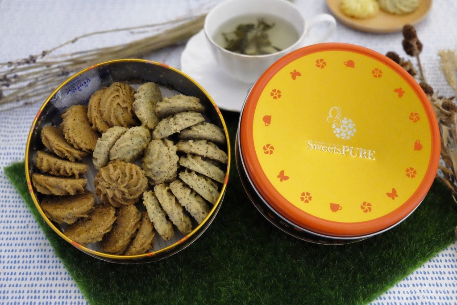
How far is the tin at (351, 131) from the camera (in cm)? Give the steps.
Edge pixels: (235, 142), (440, 142)
Real span ≈ 16.6 cm
Apparent span = 440 - 235 = 205 px
Focal length ≈ 570 px
Depth = focal length * real span / apparent span = 570 * 16.6 / 205 = 46.2 cm
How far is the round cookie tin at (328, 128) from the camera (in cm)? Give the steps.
Edge pixels: (240, 140), (439, 140)
Real span ≈ 15.6 cm
Apparent span = 439 - 240 = 199 px
Depth = focal length * real span / apparent span = 570 * 15.6 / 199 = 44.7 cm
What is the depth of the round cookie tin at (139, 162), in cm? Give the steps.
Edge pixels: (24, 161), (229, 161)
Real span ≈ 19.0 cm
Apparent span = 229 - 24 = 205 px
Depth = focal length * real span / apparent span = 570 * 19.0 / 205 = 52.8 cm
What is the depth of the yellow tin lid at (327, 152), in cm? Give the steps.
Edge pixels: (238, 140), (440, 140)
Real span ≈ 15.7 cm
Apparent span = 440 - 238 = 202 px
Depth = focal length * real span / apparent span = 570 * 15.7 / 202 = 44.3 cm
